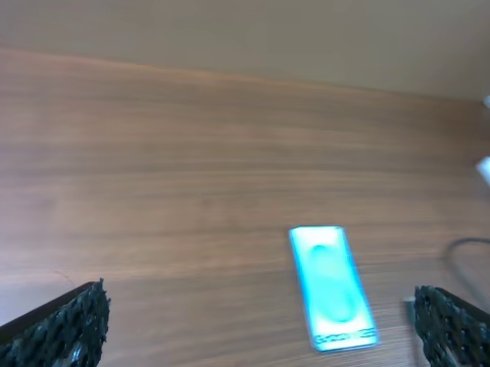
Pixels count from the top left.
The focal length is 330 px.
Input: sideways offset the phone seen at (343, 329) vs gripper
Give it in inches. Digits only. Positive means right.
Output: +3.1
Input: The phone — how far ahead of the fingertips along the approach axis, in inches? Digits only.
Output: 6.8
Input: In the wrist-mounted camera's picture, how far above or below the tool's aim does the phone appear, in inches? Digits only. Count down as positive.
Output: +8.5
